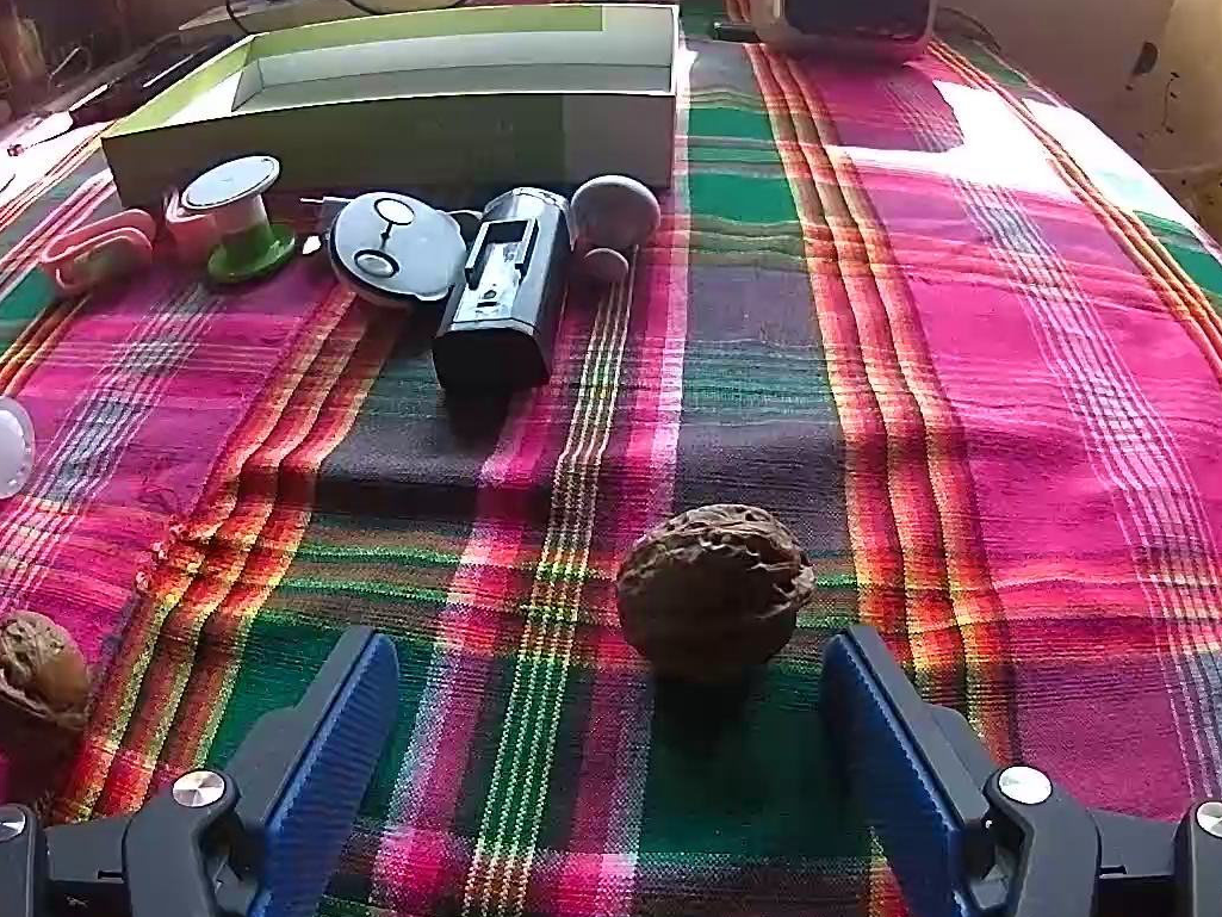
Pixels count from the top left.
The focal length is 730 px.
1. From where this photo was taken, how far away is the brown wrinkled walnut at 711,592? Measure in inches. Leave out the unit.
4.3
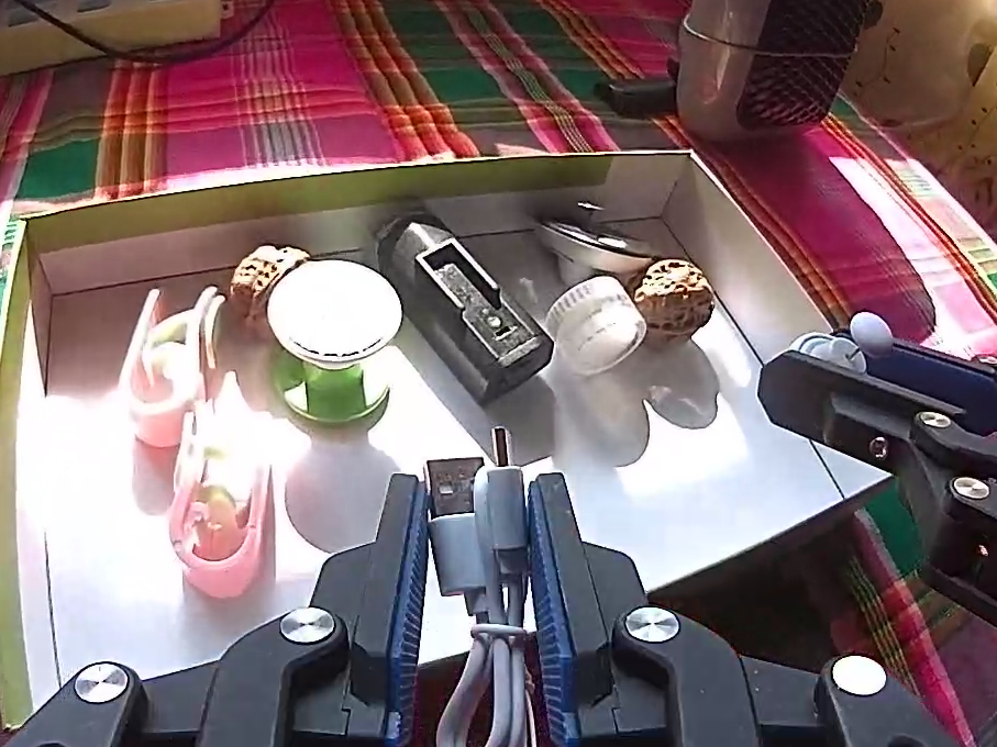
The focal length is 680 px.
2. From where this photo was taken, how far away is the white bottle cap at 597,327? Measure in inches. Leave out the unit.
7.9
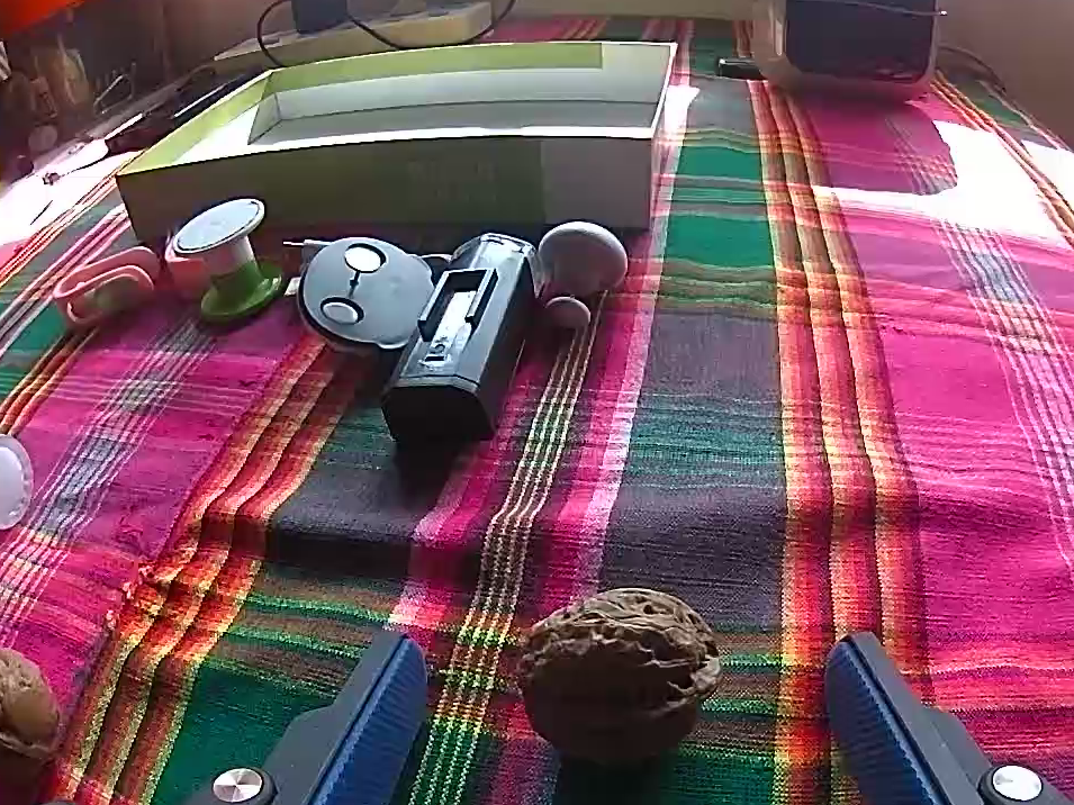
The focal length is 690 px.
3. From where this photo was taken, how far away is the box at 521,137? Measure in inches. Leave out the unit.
8.5
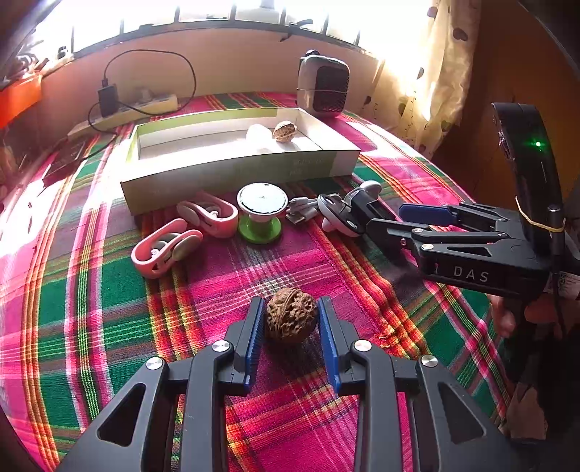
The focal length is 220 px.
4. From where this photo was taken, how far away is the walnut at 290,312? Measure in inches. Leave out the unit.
4.2
